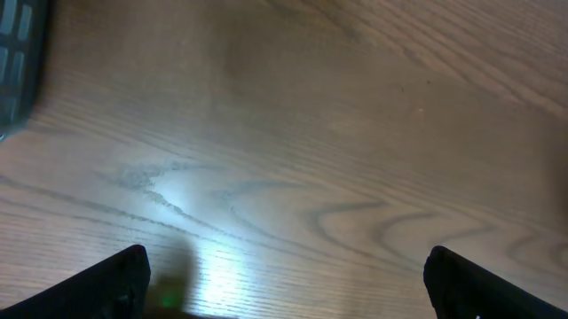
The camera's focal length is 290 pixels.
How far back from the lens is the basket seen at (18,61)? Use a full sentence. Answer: Measured from the camera, the basket seen at (18,61) is 8.9 in away.
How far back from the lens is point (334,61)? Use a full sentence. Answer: Measured from the camera, point (334,61) is 13.1 in away.
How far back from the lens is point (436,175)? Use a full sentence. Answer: Measured from the camera, point (436,175) is 15.3 in away.
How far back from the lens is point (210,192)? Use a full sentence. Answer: Measured from the camera, point (210,192) is 12.9 in away.
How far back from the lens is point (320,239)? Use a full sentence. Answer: Measured from the camera, point (320,239) is 14.5 in away.
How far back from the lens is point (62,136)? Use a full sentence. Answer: Measured from the camera, point (62,136) is 11.3 in away.
